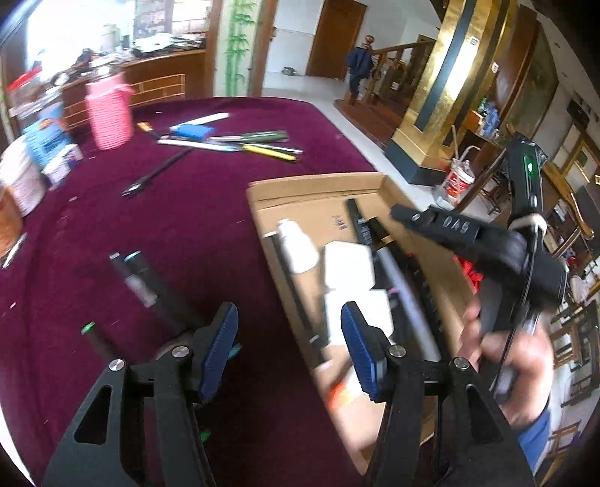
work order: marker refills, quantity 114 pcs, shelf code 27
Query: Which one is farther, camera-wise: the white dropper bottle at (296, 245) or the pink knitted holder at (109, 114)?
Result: The pink knitted holder
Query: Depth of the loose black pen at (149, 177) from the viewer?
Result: 279 millimetres
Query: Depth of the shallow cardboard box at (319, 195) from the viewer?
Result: 300 millimetres
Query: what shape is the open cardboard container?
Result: rectangular and shallow
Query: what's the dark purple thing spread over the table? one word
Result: tablecloth
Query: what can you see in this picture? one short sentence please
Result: a table with a dark purple cloth, pens, a cardboard box of supplies, a pink container, black grippers and a hand holding a black device.
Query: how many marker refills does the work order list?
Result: 114 pcs
